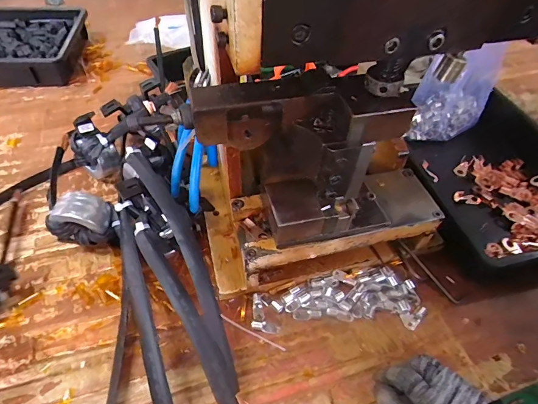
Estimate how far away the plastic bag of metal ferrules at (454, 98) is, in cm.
59.2
